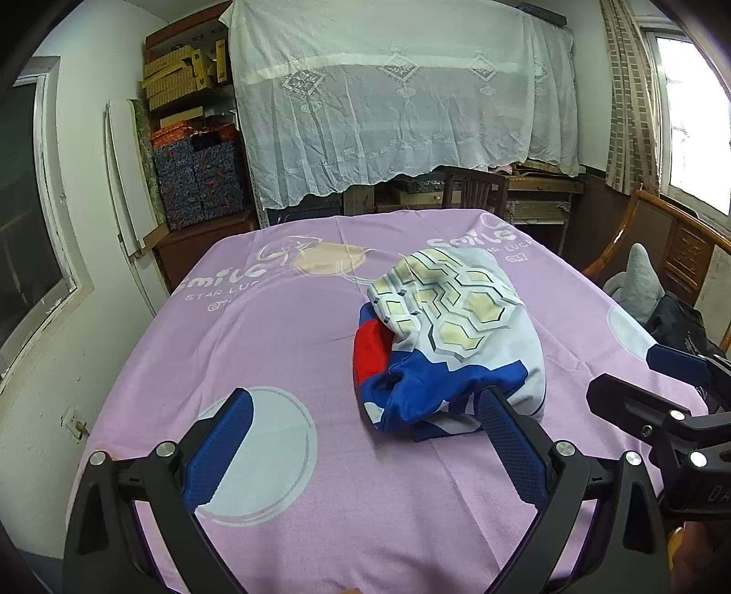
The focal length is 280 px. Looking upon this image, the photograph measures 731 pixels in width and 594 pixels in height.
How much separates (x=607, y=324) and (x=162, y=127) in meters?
1.896

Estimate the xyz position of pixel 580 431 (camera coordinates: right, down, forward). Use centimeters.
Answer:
(22.0, 12.4, 20.8)

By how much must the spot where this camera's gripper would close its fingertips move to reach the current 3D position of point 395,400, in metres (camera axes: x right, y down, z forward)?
(0.019, 0.025, 0.050)

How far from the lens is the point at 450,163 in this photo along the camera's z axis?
3.905 ft

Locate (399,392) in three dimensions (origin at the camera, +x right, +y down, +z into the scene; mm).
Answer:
(22, 55, 186)

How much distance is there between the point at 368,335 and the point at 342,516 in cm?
16.9

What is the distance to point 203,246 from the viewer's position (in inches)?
48.35

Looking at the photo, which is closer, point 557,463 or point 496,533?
point 557,463

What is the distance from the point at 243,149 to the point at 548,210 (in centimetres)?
164.6

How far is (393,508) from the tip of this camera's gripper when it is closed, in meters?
0.135

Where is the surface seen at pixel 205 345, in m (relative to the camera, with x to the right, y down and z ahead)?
(-0.241, 0.051, 0.371)

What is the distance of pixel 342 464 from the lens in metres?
0.222

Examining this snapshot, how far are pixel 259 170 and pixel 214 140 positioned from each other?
0.460m

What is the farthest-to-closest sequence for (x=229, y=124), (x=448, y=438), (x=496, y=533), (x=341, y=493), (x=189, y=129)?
(x=229, y=124), (x=189, y=129), (x=448, y=438), (x=341, y=493), (x=496, y=533)

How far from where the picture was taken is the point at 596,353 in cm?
28.8

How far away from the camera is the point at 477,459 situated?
0.688 feet

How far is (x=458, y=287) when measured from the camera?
270 mm

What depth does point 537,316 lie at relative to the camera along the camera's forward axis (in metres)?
0.373

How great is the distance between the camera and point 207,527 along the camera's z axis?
0.532ft

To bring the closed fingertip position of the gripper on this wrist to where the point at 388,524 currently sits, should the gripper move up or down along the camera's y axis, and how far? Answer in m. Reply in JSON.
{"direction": "down", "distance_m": 0.131}

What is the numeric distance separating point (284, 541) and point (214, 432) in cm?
16.8

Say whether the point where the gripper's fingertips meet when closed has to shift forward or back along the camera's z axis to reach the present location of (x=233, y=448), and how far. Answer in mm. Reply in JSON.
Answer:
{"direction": "back", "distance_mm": 43}

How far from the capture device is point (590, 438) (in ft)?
0.646

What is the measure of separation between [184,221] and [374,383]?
1556mm

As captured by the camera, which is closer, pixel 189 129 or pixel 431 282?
pixel 431 282

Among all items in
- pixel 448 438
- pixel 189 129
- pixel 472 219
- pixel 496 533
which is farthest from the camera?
pixel 189 129

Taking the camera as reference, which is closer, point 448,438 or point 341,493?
point 341,493
